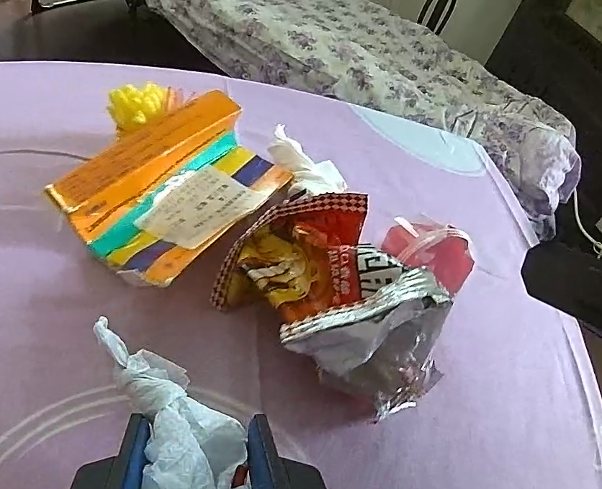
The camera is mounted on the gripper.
Q1. Which is at less depth: the surface at (x=203, y=408) or the surface at (x=118, y=286)?
A1. the surface at (x=203, y=408)

Q2. Checking: how far is the surface at (x=203, y=408) from the surface at (x=118, y=286)? A rough figure will do. Spell it out.
A2. nine centimetres

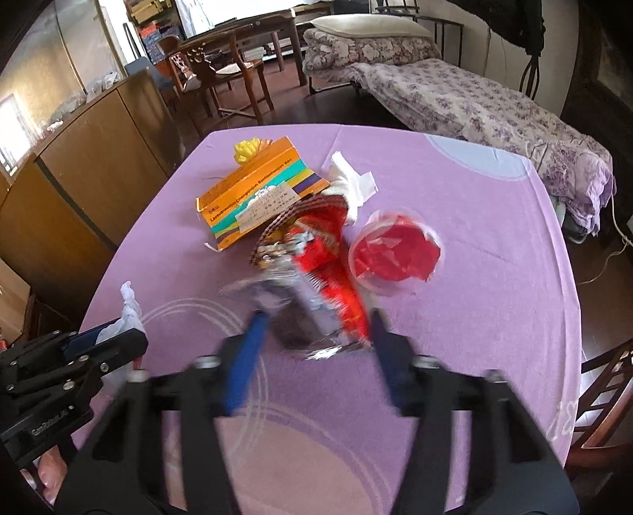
Q3. Which is at less depth: the surface at (x=361, y=429) or the surface at (x=260, y=143)?
A3. the surface at (x=361, y=429)

Q4. Checking: how far is the surface at (x=308, y=456) from the surface at (x=219, y=407)? A rough figure will do. Spell it out.
A4. eight centimetres

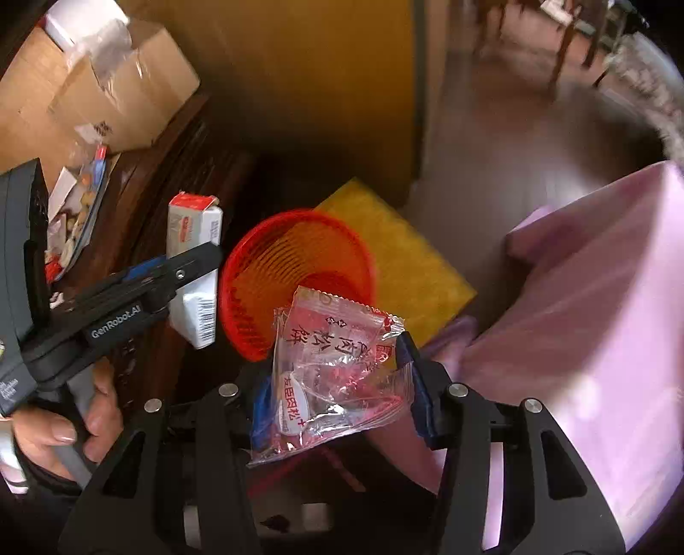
Q5. Which is at less depth: the surface at (x=467, y=214) or the surface at (x=343, y=486)?
A5. the surface at (x=343, y=486)

Q6. Checking: how far is the surface at (x=343, y=486) from the surface at (x=452, y=288)? A rough figure will do. Spell it out.
A6. fifty-five centimetres

